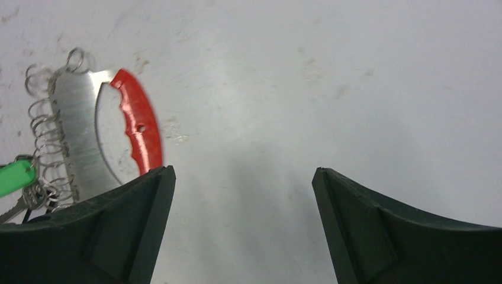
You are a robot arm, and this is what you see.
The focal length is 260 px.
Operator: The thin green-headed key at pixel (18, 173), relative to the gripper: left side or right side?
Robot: Left.
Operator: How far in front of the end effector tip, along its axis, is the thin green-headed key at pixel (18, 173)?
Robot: 0.044 meters.
